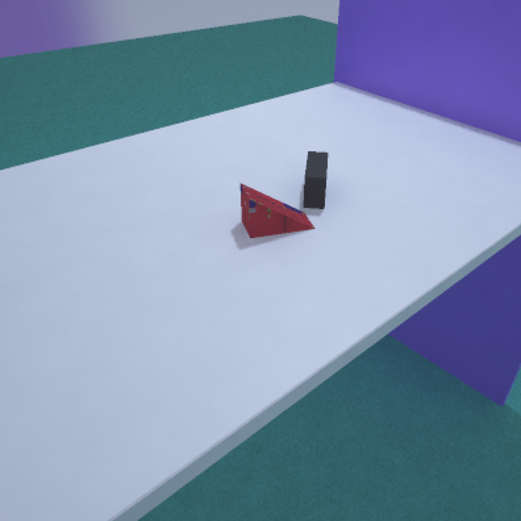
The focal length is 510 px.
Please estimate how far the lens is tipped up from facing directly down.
About 55°.

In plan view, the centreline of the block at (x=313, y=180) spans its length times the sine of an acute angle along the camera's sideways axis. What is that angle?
About 8°.

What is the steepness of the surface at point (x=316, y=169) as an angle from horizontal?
About 0°.

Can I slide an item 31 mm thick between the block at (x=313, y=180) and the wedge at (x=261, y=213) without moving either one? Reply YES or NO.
NO.

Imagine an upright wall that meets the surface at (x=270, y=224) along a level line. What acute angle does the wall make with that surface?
About 0°.

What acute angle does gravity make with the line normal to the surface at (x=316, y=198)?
About 90°.

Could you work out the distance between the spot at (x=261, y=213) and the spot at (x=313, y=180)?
About 131 mm.

